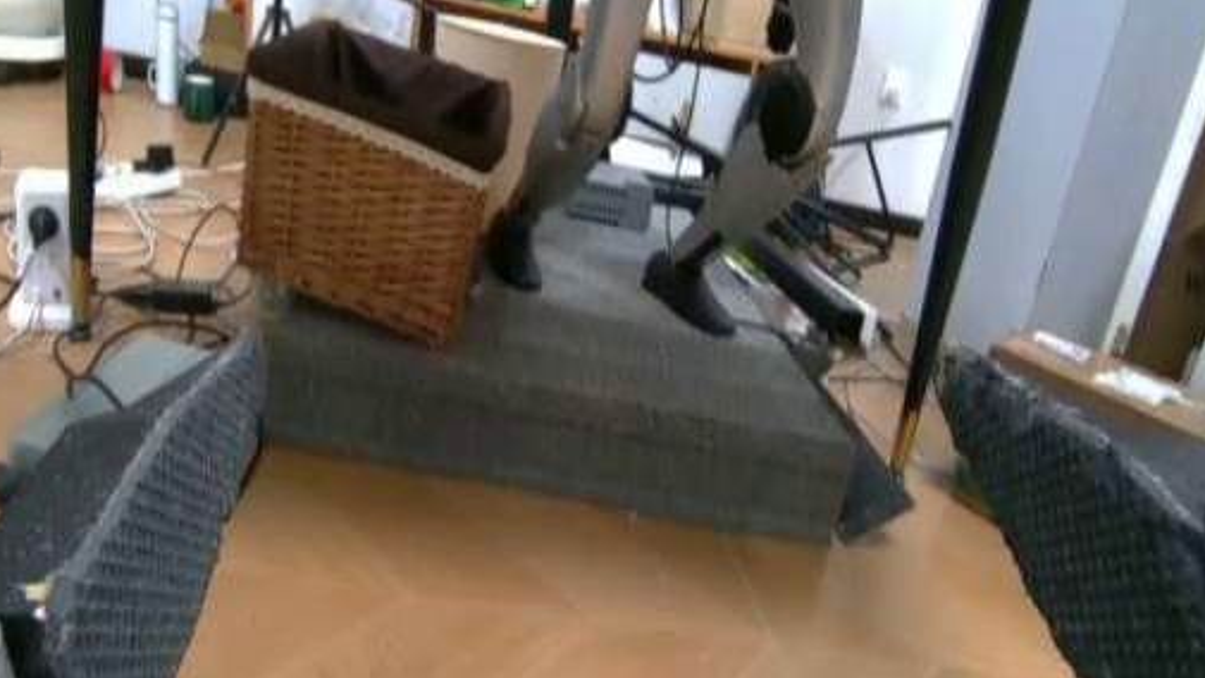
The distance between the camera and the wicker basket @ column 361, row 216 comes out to 970 millimeters.
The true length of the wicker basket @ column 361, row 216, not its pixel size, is 293 millimeters.
